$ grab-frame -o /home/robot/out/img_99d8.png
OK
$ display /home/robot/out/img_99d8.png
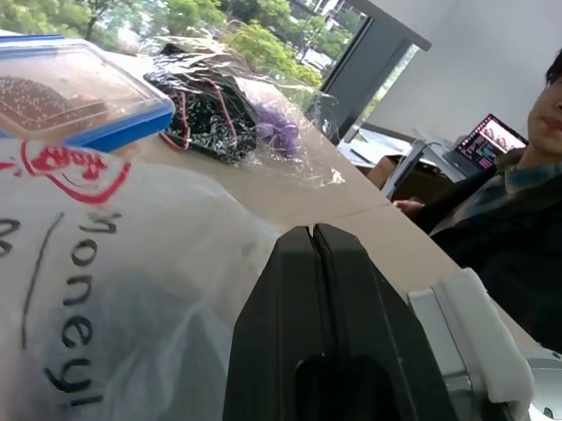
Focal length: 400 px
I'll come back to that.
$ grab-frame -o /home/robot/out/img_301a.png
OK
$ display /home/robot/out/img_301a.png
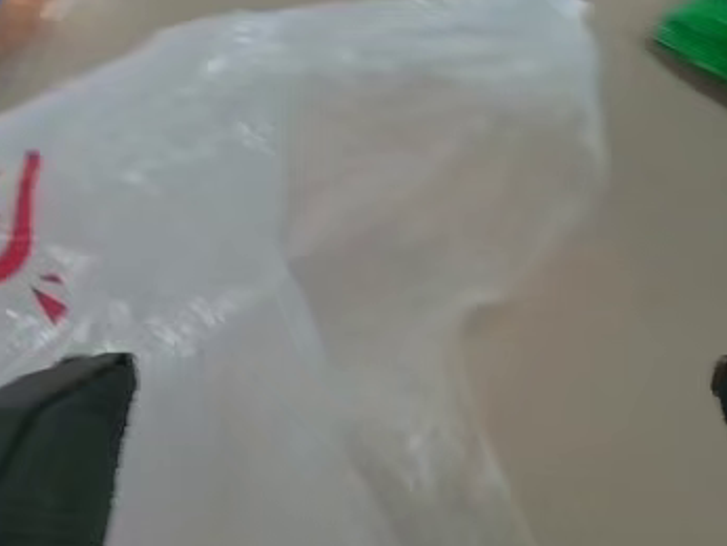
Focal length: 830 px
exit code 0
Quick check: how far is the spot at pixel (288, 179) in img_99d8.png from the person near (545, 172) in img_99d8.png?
approx 66.3 centimeters

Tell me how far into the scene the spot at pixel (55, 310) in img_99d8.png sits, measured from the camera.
About 8.7 centimeters.

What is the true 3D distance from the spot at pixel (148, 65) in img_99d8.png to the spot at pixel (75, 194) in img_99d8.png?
Best guess: 45.3 centimeters.

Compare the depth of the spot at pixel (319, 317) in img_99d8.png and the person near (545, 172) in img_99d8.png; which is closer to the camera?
The spot at pixel (319, 317) in img_99d8.png is nearer the lens.

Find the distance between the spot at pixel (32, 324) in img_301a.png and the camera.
About 14.6 centimeters.

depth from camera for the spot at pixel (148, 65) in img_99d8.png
Depth: 50.9 centimeters.

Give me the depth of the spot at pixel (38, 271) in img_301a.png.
Somewhere near 15.4 centimeters.

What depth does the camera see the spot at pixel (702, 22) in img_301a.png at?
Approximately 28.0 centimeters.

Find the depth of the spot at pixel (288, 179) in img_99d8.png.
50.9 centimeters or so.

